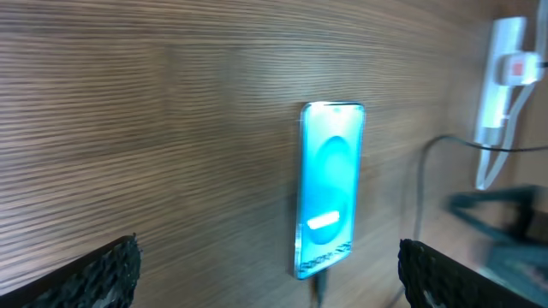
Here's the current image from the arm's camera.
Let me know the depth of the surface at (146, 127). 13.8 centimetres
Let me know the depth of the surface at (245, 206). 18.6 centimetres
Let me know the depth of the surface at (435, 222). 42.2 centimetres
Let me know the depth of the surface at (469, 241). 57.5 centimetres
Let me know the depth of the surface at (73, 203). 12.4 centimetres
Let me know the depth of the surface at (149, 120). 13.8 centimetres
